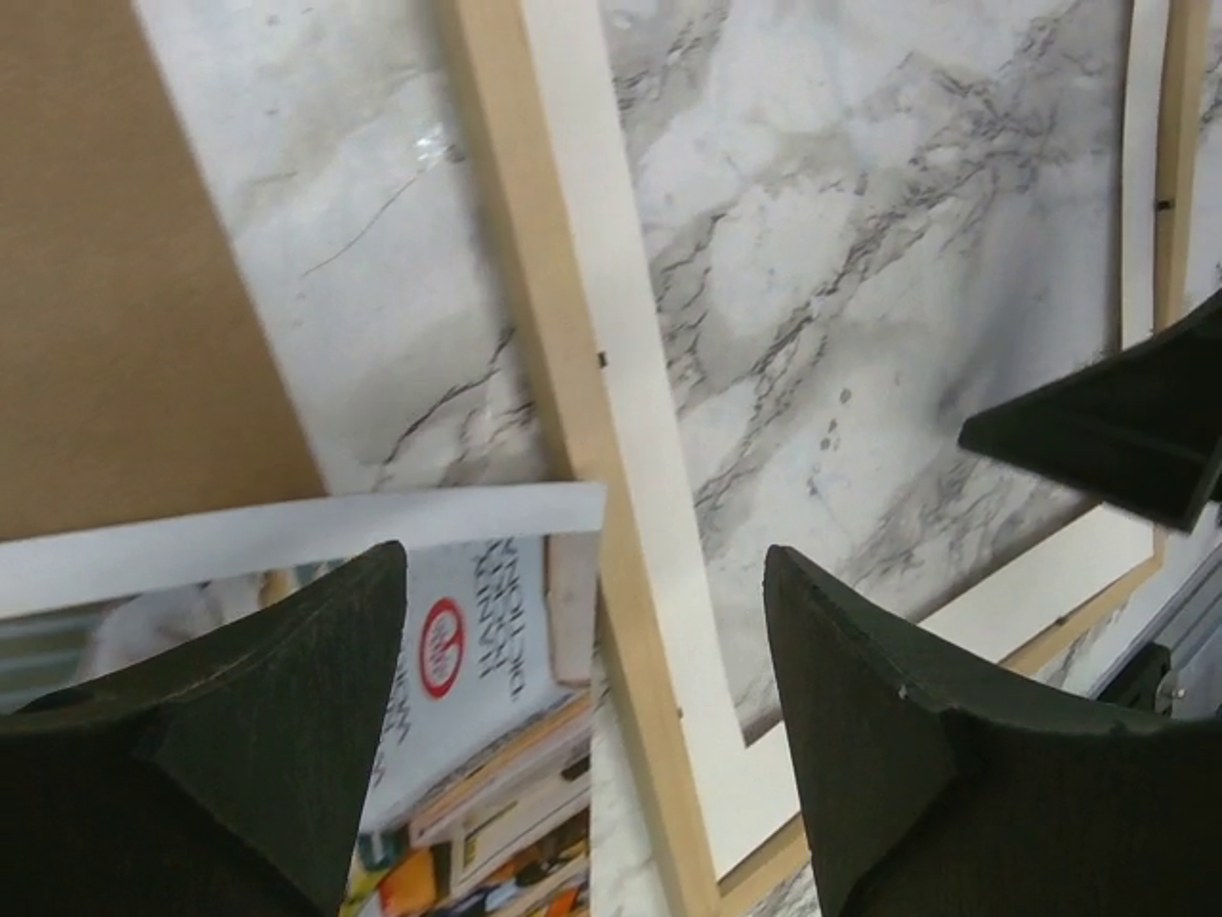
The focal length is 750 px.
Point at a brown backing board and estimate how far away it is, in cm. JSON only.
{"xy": [146, 409], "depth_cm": 15.9}
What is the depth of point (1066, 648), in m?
0.41
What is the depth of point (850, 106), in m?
0.24
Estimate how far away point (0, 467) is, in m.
0.15
